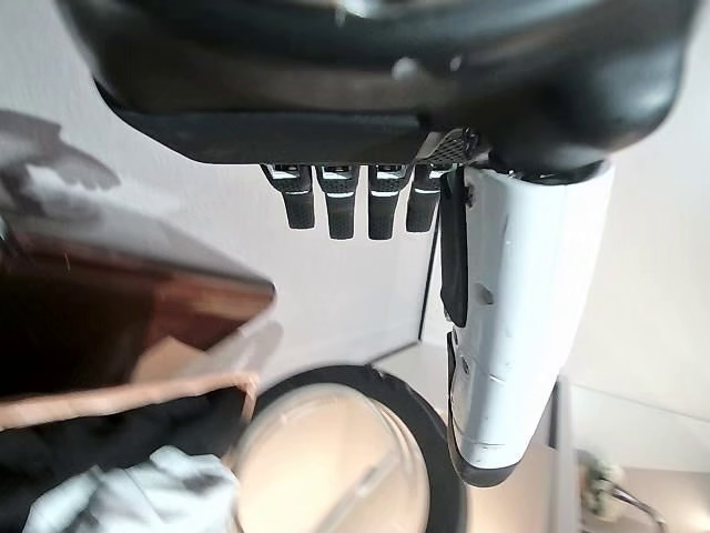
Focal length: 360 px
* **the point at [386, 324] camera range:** 148.8 centimetres
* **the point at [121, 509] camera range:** 29.2 centimetres
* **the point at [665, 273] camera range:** 115.3 centimetres
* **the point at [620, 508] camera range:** 116.1 centimetres
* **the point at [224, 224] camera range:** 77.5 centimetres
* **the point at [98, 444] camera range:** 26.6 centimetres
